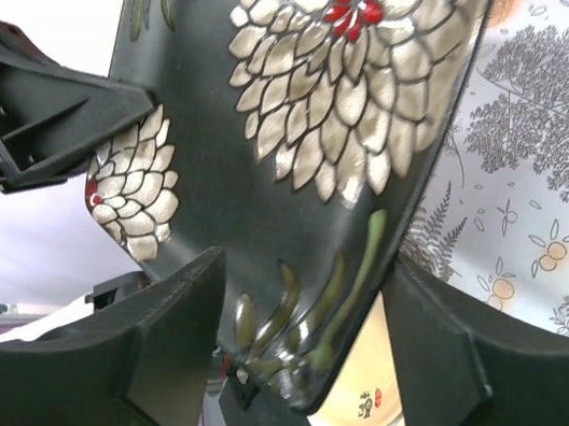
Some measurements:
Estimate the camera's range to the spot at column 372, row 416. In meters, please. Return JSON.

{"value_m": 0.287}

ok so the spot at column 250, row 235 and the spot at column 143, row 352, which one is further away from the camera in this shot
Return JSON.

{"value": "spot at column 250, row 235"}

i need the depth for the spot at column 248, row 0
In meters, please. Return JSON.

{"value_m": 0.179}

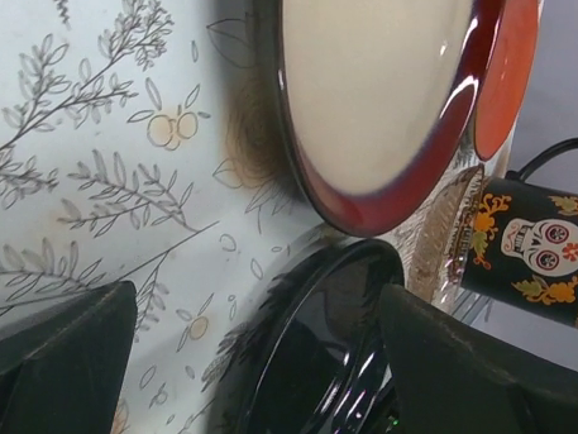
Estimate the camera's range to the spot at column 376, row 181. In meters, please. Return JSON.

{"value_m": 0.249}

ok so the spot at column 311, row 322 and the spot at column 453, row 372, which one is further away from the camera in this shot
Return JSON.

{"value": "spot at column 311, row 322"}

i need the depth for the spot at column 233, row 420
In meters, please. Return JSON.

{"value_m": 0.220}

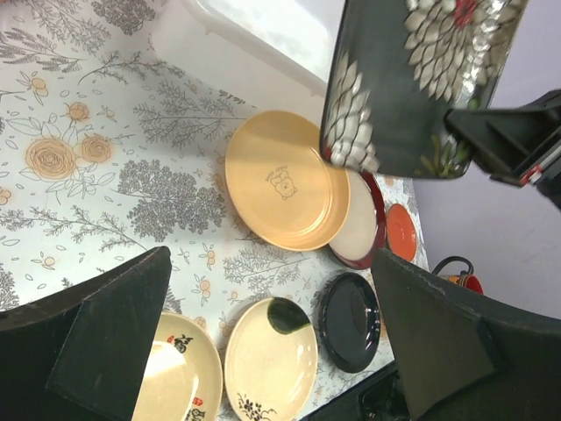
Estimate the camera's range to the spot at column 81, row 392. In meters, please. Return JSON.

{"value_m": 0.081}

ok so the spot at column 465, row 71 and the spot at column 434, row 396, which one is further away from the camera in this shot
Return JSON.

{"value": "spot at column 465, row 71"}

i need the depth for the spot at column 196, row 24
In meters, please. Return JSON.

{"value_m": 0.315}

